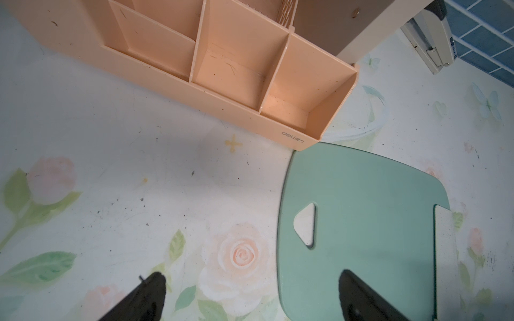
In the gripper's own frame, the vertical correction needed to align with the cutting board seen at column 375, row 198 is 0.090 m down.
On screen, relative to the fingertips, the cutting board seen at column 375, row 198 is higher.
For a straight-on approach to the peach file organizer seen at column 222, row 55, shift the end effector 0.037 m to the left and 0.103 m up.
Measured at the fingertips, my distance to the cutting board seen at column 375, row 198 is 0.285 m.
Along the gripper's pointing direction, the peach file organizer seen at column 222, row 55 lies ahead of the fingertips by 0.186 m.
